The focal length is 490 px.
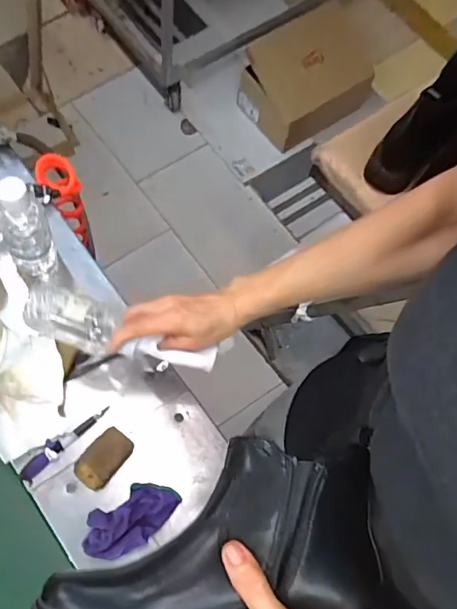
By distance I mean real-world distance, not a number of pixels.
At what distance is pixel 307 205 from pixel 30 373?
1.33m

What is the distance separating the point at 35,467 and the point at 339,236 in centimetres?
40.9

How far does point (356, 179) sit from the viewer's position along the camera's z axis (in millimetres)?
893

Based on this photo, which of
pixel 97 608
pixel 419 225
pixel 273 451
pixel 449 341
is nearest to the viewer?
pixel 449 341

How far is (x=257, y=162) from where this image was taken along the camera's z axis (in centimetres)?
186.8

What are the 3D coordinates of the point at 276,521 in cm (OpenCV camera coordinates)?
(3.3, 14.8, 31.4)

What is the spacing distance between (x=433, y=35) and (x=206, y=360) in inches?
81.82

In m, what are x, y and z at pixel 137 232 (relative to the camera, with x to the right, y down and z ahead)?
(-0.325, -0.229, 1.746)

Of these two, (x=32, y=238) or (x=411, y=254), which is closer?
(x=411, y=254)

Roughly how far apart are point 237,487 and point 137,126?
5.716 feet

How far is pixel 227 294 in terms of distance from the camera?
53.0 cm

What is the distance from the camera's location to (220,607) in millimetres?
297

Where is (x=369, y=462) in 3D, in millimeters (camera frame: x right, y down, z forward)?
(102, 119, 358)

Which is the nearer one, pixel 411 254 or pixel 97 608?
pixel 97 608

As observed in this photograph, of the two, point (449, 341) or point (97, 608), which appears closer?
point (449, 341)

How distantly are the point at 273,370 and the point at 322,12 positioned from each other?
1264 mm

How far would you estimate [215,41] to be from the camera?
2.24 meters

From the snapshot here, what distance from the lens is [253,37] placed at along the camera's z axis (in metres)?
1.91

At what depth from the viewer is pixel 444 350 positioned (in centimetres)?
24.7

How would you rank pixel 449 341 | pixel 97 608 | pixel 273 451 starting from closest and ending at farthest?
1. pixel 449 341
2. pixel 97 608
3. pixel 273 451

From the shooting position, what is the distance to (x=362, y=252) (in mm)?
469

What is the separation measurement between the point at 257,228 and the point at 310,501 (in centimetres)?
151.2

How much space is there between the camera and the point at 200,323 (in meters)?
0.51
